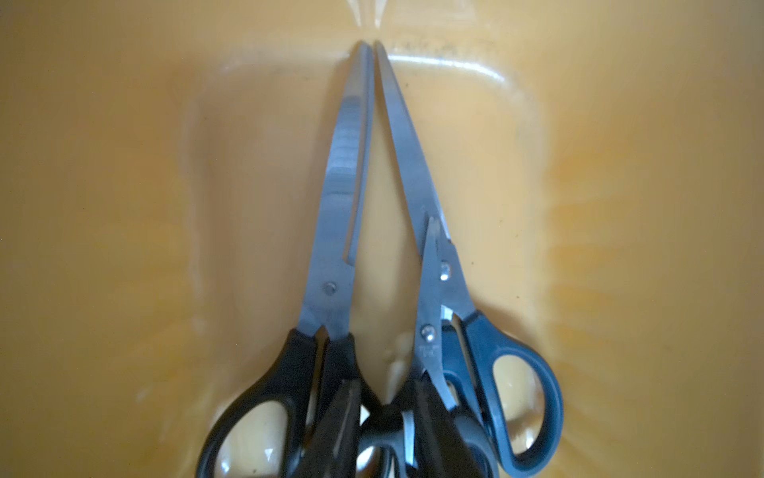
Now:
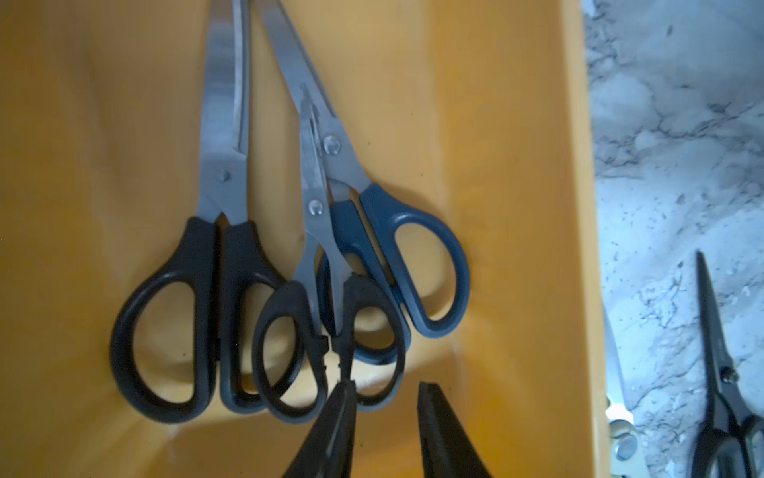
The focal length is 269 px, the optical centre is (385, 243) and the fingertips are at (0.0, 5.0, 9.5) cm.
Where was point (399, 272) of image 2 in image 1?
[494, 406]
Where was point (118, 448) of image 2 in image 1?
out of view
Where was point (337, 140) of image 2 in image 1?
[450, 266]
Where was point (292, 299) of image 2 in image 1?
[390, 432]
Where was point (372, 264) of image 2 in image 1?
[467, 392]
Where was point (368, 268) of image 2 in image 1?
[463, 396]
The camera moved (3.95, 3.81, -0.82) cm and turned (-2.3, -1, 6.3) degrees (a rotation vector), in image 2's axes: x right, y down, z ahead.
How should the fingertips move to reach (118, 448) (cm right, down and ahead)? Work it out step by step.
Same point in image 1: out of view, so can't triangulate
Depth by eye ~ 9.9 cm
Right of the camera ~ -9.9 cm
Down from the camera ~ 7.1 cm
Offset = (right, down, depth) - fingertips = (-9.9, 7.1, 9.9) - (0.0, 5.0, 9.5) = (-9.9, 2.1, 0.4) cm
Would closing now pinch that exact spot? no
